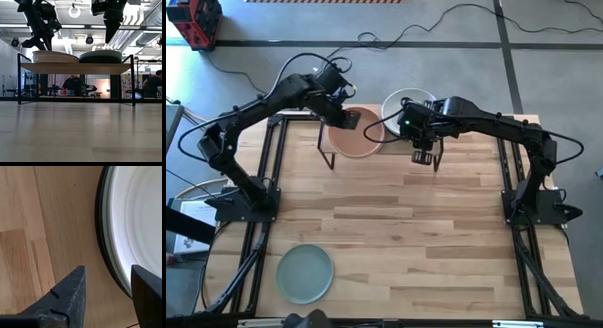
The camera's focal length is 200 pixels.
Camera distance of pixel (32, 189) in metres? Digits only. 0.310
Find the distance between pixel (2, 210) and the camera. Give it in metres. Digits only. 0.302
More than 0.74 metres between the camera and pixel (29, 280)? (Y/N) N
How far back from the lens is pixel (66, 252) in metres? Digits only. 0.184
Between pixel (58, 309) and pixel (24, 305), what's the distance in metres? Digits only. 0.285
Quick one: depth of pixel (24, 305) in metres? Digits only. 0.324
